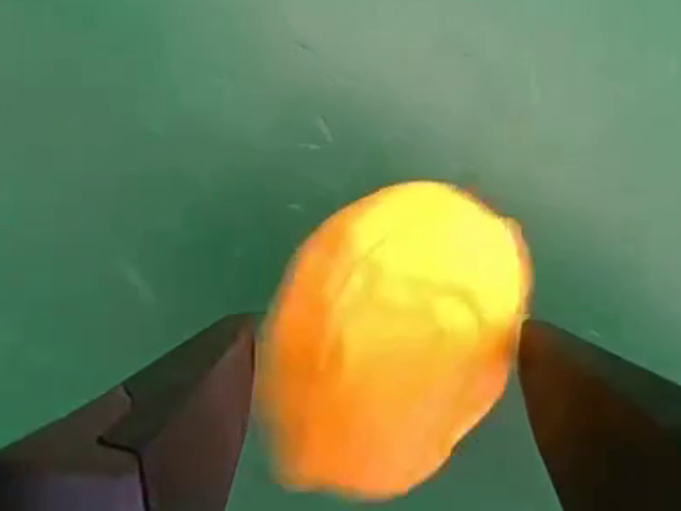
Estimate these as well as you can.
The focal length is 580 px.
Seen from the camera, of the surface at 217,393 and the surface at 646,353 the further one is the surface at 646,353.
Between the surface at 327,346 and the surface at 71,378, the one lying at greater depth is the surface at 71,378.
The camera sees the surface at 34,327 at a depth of 15.5 centimeters.
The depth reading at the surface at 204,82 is 14.2 centimeters.
